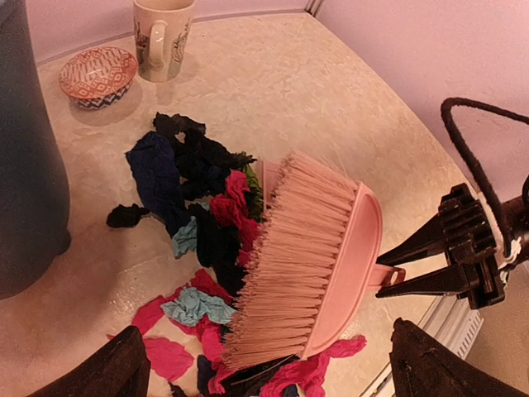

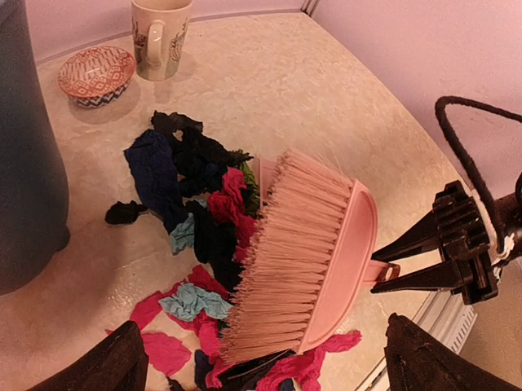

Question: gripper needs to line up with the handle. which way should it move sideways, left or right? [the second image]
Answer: right

